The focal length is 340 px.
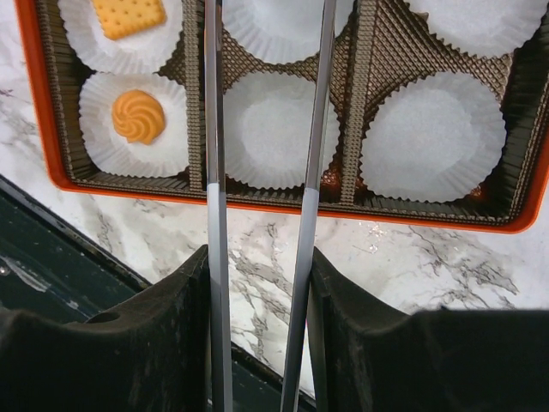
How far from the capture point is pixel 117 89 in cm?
25.8

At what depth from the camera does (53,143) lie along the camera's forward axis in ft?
0.780

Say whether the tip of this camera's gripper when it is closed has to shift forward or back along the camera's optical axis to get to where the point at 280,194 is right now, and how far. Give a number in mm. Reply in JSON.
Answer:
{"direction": "forward", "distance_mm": 86}

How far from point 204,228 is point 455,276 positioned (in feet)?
0.703

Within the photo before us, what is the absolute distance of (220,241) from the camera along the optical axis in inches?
4.70

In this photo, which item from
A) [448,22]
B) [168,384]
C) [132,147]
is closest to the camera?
[168,384]

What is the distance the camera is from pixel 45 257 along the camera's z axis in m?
0.340

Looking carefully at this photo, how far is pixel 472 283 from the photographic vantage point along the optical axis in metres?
0.272

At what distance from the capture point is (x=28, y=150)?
30.3 centimetres

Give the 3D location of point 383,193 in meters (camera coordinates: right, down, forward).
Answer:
(0.076, -0.011, 0.239)

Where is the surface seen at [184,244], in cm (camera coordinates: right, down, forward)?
(-8.5, 3.3, 30.7)

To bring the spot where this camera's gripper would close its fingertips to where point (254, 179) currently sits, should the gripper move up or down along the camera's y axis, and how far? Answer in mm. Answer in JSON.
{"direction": "up", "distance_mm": 40}

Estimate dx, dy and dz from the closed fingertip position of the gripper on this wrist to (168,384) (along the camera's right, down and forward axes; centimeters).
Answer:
(-1.7, 1.7, -8.0)

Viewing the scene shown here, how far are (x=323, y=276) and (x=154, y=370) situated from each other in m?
0.054

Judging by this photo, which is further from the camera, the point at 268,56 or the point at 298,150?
the point at 298,150

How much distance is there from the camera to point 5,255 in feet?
1.134

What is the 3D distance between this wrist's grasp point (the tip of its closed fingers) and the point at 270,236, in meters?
0.140

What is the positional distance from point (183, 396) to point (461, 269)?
257 mm

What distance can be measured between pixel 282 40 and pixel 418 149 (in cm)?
12.2

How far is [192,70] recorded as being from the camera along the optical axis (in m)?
0.210

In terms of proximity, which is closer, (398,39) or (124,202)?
(398,39)

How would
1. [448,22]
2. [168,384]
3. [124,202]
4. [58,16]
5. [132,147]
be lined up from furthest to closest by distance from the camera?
[124,202]
[132,147]
[58,16]
[448,22]
[168,384]

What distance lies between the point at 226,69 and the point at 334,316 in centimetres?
20.8

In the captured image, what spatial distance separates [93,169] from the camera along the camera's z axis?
26.6 cm

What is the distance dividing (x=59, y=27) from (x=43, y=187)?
0.505ft

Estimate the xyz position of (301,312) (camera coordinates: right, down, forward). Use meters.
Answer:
(0.008, 0.036, 0.117)
